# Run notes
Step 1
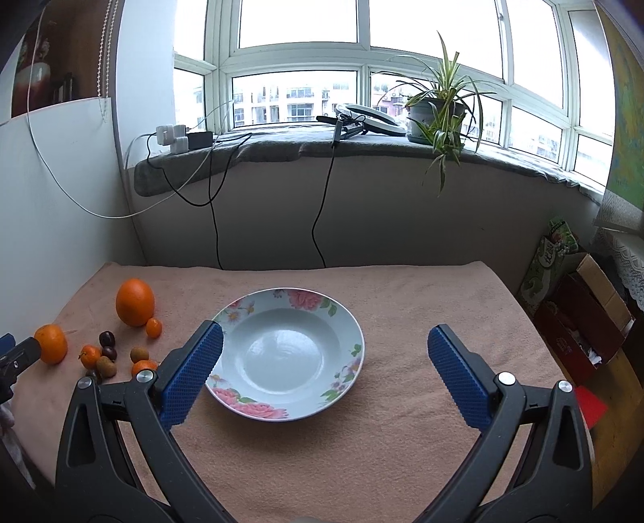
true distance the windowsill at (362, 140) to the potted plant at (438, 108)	6.9 inches
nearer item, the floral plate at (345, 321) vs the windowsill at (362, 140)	the floral plate
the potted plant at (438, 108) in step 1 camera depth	15.3 inches
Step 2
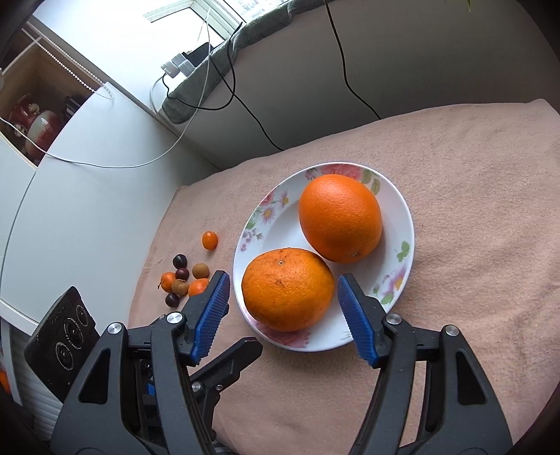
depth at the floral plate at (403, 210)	5.7 inches
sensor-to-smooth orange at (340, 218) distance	5.5 inches
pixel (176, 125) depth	20.3 inches
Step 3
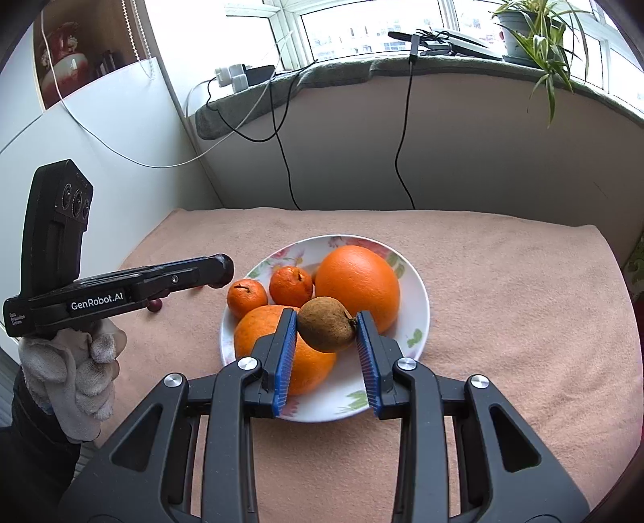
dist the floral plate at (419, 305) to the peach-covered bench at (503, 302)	3.7 inches
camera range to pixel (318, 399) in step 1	7.8 inches
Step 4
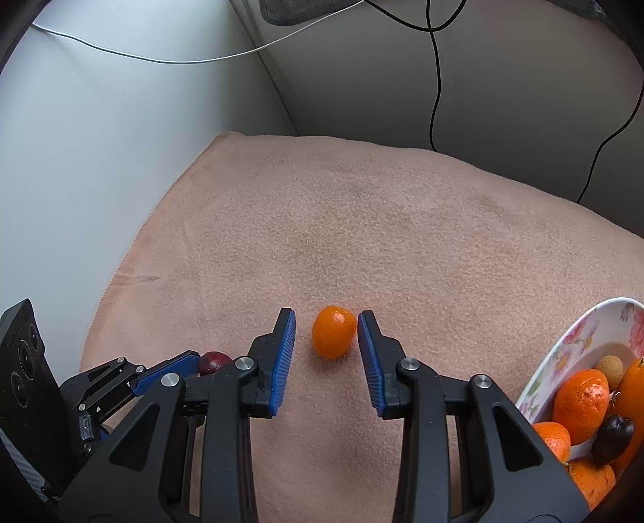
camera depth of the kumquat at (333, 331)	4.8 inches
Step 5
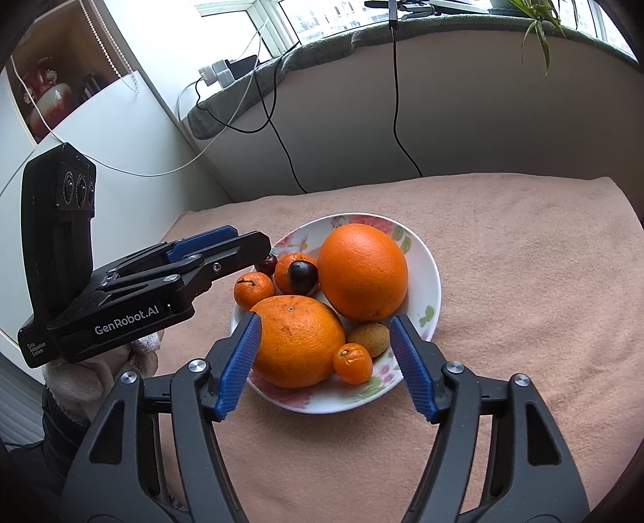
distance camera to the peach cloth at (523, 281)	6.0 inches
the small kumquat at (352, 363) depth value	5.2 inches
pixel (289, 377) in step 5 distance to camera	5.4 inches
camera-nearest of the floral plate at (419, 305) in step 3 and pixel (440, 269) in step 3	the floral plate at (419, 305) in step 3
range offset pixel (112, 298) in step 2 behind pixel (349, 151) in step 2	4.8 inches
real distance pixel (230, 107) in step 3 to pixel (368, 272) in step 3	18.3 inches
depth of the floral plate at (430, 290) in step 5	6.2 inches
